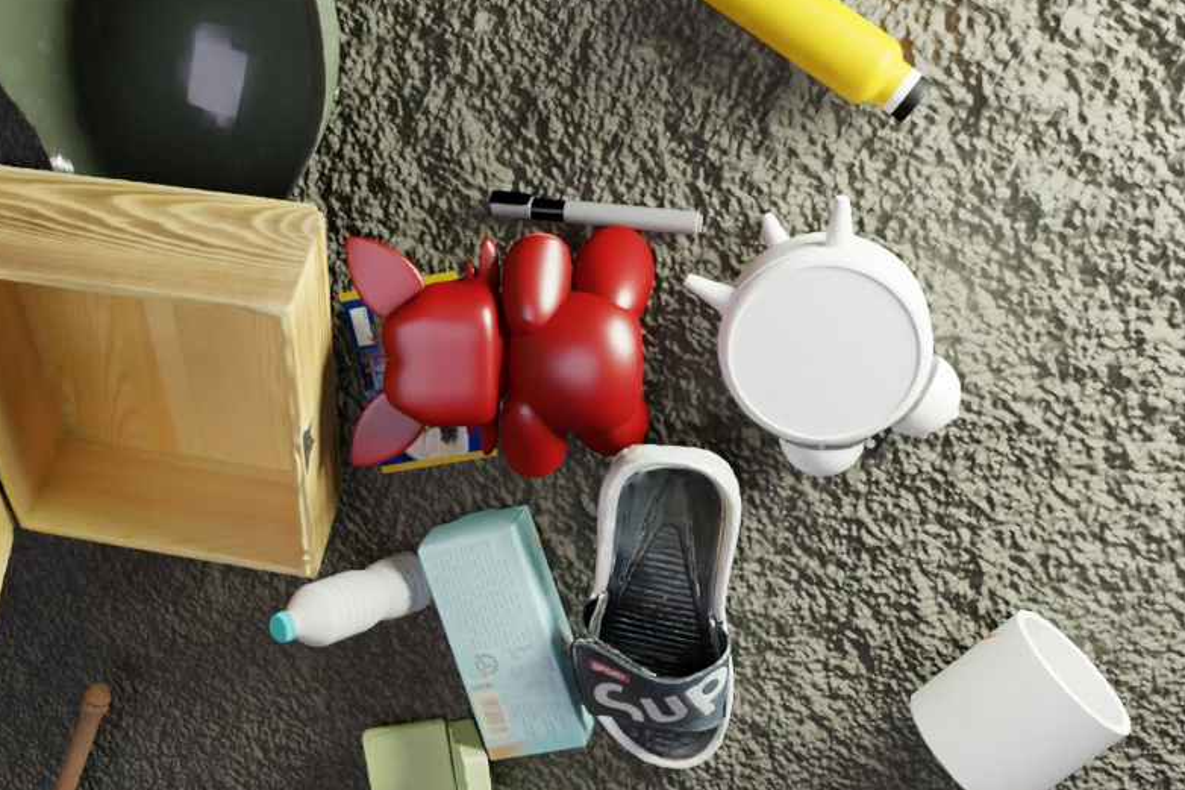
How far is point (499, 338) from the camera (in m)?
0.840
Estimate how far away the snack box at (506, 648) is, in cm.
99.5
